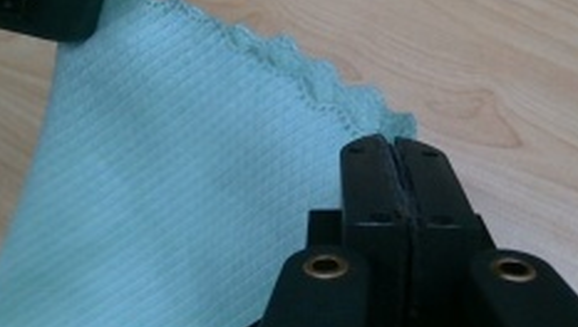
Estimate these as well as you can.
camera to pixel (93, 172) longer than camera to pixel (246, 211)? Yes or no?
yes
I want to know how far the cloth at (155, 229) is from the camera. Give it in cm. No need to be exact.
15 centimetres
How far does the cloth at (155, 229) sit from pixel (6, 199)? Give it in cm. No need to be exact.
9 centimetres
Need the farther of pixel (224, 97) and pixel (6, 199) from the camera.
pixel (6, 199)
